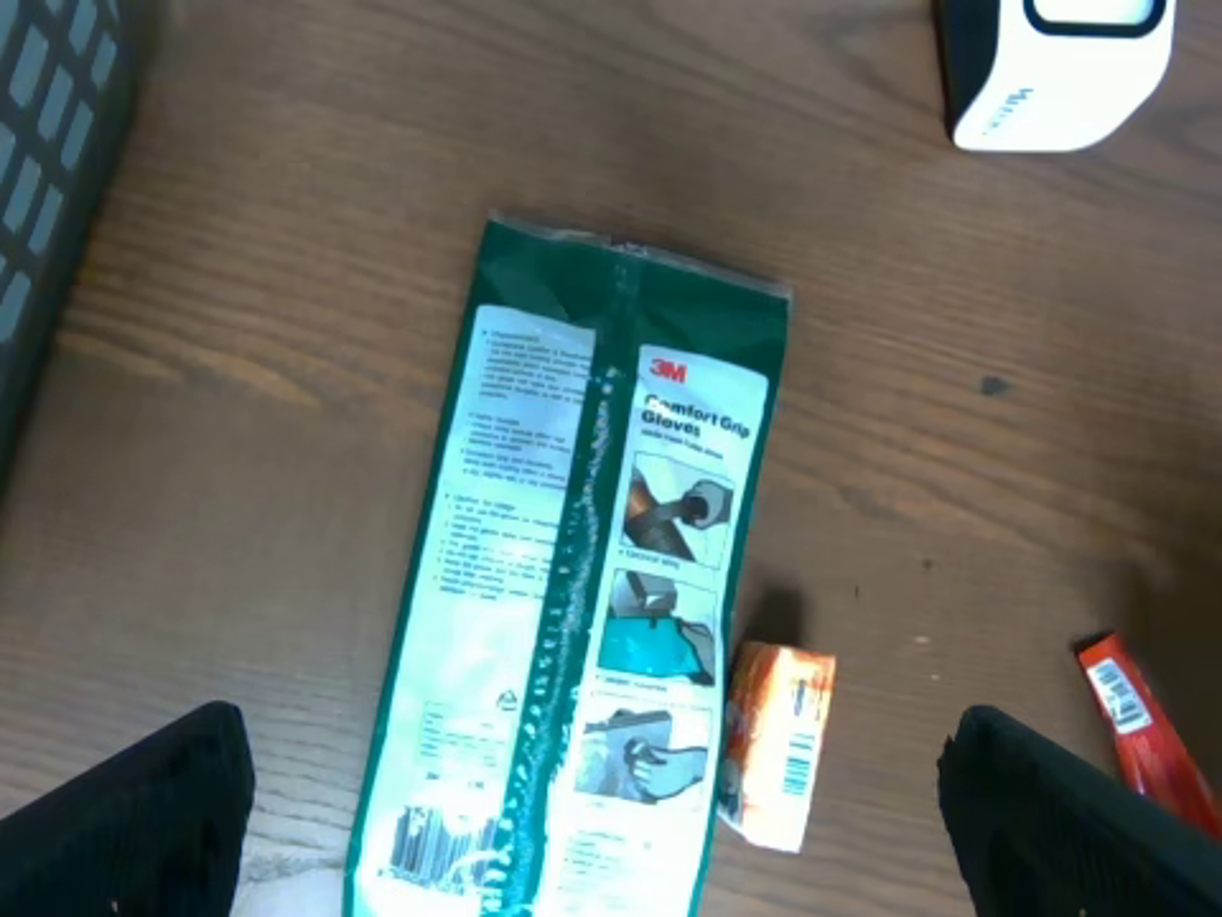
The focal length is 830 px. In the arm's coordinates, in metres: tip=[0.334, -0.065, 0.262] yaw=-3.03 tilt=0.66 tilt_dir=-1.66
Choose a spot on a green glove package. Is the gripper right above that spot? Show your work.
Green glove package: at (538, 798)
Going straight down, the gripper lands at: (497, 656)
Error right in the image ≈ 0.017 m
Error up in the image ≈ -0.052 m
Image right, in the arm's axes = (cos(yaw), sin(yaw)) = (cos(-3.03), sin(-3.03)) = (-0.994, -0.111)
Image up, in the arm's axes = (-sin(yaw), cos(yaw)) = (0.111, -0.994)
Move = error right × image right + error up × image up = 0.017 × (-0.994, -0.111) + (-0.052) × (0.111, -0.994) = (-0.023, 0.050) m
Goal = tip + move = (0.334, -0.065) + (-0.023, 0.050) = (0.311, -0.015) m
Distance to move = √((-0.023)² + 0.050²) = 0.055 m
Lined up (within 0.02 m)? 0.055 ≥ 0.02, so no
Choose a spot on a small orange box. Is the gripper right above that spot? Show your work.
Small orange box: at (780, 676)
Going straight down, the gripper lands at: (497, 656)
Error right in the image ≈ 0.110 m
Error up in the image ≈ -0.006 m
Image right, in the arm's axes = (cos(yaw), sin(yaw)) = (cos(-3.03), sin(-3.03)) = (-0.994, -0.111)
Image up, in the arm's axes = (-sin(yaw), cos(yaw)) = (0.111, -0.994)
Move = error right × image right + error up × image up = 0.110 × (-0.994, -0.111) + (-0.006) × (0.111, -0.994) = (-0.110, -0.006) m
Goal = tip + move = (0.334, -0.065) + (-0.110, -0.006) = (0.224, -0.071) m
Distance to move = √((-0.110)² + (-0.006)²) = 0.110 m
Lined up (within 0.02 m)? 0.110 ≥ 0.02, so no
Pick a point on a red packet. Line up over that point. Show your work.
Red packet: at (1154, 760)
Going straight down, the gripper lands at: (497, 656)
Error right in the image ≈ 0.304 m
Error up in the image ≈ -0.047 m
Image right, in the arm's axes = (cos(yaw), sin(yaw)) = (cos(-3.03), sin(-3.03)) = (-0.994, -0.111)
Image up, in the arm's axes = (-sin(yaw), cos(yaw)) = (0.111, -0.994)
Move = error right × image right + error up × image up = 0.304 × (-0.994, -0.111) + (-0.047) × (0.111, -0.994) = (-0.307, 0.013) m
Goal = tip + move = (0.334, -0.065) + (-0.307, 0.013) = (0.027, -0.052) m
Distance to move = √((-0.307)² + 0.013²) = 0.307 m
Lined up already (within 0.02 m)? 0.307 ≥ 0.02, so no
